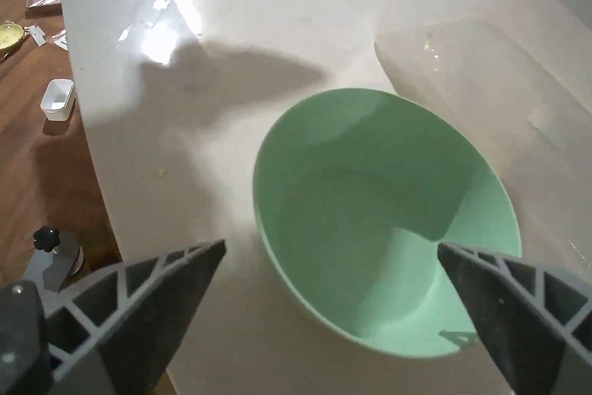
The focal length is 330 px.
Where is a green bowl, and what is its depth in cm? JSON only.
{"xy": [364, 180], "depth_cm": 18.7}
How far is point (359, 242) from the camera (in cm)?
16.4
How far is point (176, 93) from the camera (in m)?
0.183
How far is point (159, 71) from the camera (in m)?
0.188
